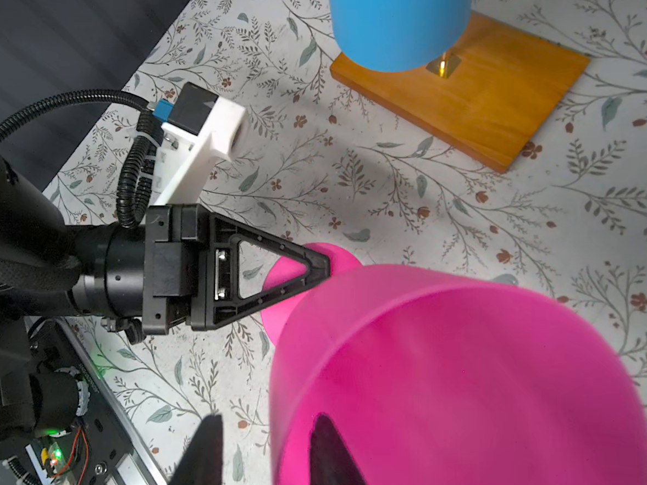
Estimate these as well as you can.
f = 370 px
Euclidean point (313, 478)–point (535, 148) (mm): 383
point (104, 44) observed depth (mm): 503
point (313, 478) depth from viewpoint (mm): 82
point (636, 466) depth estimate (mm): 99
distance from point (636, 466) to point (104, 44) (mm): 658
